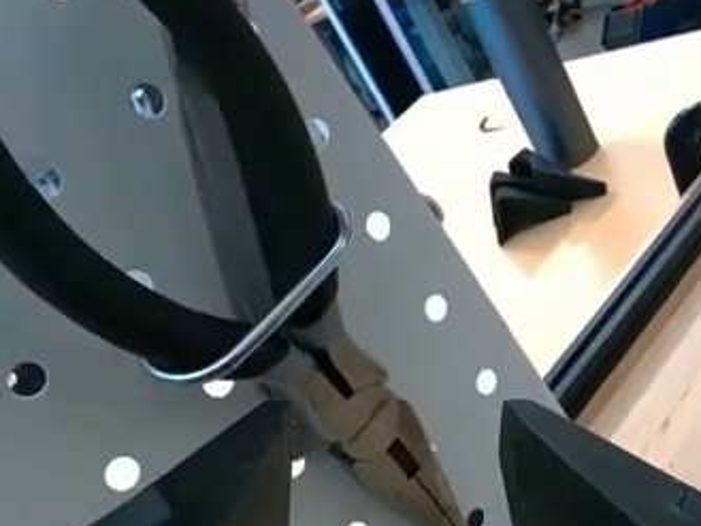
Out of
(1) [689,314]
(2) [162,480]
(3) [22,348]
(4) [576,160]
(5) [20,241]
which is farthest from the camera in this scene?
(4) [576,160]

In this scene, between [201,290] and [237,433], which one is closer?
[237,433]

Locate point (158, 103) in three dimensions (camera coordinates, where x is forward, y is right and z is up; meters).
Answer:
(0.143, -0.039, 0.032)

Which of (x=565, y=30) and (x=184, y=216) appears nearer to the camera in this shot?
(x=184, y=216)

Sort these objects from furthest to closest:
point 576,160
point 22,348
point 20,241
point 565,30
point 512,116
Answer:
1. point 565,30
2. point 512,116
3. point 576,160
4. point 22,348
5. point 20,241

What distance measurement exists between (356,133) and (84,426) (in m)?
0.09

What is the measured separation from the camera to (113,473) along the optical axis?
13.8cm

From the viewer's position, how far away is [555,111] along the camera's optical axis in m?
0.78

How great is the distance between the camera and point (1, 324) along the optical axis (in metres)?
0.13

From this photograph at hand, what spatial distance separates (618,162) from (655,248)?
33.9cm

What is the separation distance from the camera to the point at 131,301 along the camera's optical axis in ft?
0.36

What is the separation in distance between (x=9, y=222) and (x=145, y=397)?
0.180ft

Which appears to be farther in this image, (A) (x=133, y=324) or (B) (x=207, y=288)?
(B) (x=207, y=288)

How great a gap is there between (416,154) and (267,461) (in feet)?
3.49

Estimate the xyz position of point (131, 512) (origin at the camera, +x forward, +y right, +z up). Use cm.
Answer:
(6.6, -2.2, -2.5)

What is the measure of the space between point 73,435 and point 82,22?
0.264ft

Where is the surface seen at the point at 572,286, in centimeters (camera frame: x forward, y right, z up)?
(61.3, 19.6, -2.1)

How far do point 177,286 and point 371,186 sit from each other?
0.05 metres

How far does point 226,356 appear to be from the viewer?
11.5 centimetres

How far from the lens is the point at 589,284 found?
1.969ft

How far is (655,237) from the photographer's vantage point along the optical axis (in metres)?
0.45

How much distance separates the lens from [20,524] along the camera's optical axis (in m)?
0.13

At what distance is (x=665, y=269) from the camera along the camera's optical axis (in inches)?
16.55
